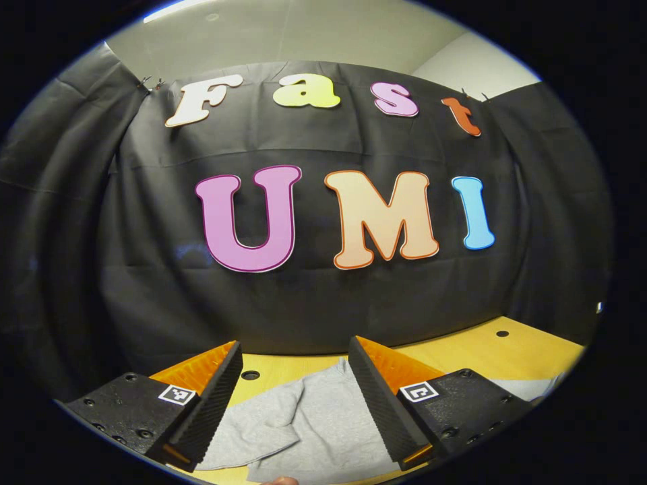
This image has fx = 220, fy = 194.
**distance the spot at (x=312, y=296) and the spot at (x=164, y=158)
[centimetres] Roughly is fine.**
Roughly 70 centimetres in a straight line.

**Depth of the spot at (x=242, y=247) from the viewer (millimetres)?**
Approximately 554 millimetres.

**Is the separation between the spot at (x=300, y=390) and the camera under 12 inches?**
Nope

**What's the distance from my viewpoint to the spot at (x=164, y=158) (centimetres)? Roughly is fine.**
Maybe 53 centimetres.

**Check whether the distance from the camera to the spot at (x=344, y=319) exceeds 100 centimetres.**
Nope

